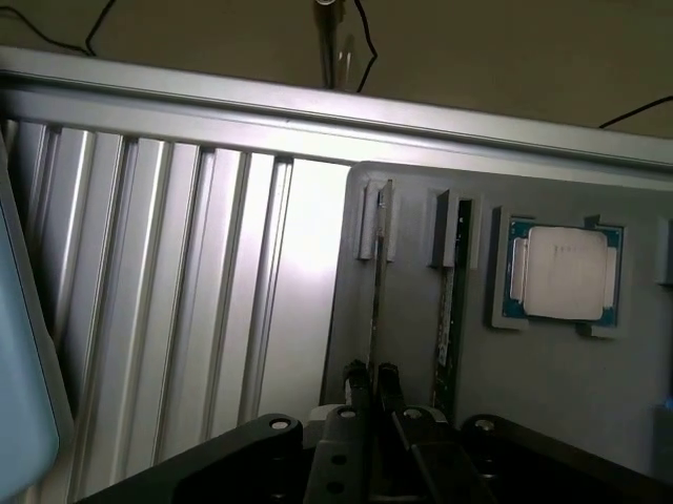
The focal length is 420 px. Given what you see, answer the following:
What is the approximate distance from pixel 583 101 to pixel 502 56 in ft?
0.81

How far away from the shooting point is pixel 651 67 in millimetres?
1093

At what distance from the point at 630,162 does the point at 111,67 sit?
0.890 feet

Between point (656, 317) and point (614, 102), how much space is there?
114.7cm

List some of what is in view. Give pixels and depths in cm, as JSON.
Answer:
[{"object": "square silver processor chip", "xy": [565, 273], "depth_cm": 19.1}, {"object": "tray", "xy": [568, 368], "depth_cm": 20.2}]

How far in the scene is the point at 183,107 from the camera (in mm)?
214

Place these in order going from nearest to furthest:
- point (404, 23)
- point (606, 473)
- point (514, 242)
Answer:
point (606, 473), point (514, 242), point (404, 23)

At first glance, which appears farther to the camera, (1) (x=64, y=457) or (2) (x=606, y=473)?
(1) (x=64, y=457)

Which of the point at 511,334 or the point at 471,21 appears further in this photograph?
the point at 471,21

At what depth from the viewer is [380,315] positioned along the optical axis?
20.2cm

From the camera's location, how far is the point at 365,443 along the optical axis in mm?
92

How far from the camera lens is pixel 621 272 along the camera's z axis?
0.633 ft

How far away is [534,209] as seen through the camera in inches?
8.02

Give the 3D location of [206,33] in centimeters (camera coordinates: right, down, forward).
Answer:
(-33.6, -58.3, 106.8)

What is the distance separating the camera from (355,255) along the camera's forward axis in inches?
7.97

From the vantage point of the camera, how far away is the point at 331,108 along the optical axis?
0.688 ft

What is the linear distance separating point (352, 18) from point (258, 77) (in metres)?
0.29

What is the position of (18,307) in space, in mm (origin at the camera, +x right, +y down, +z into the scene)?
(-133, 21, 172)
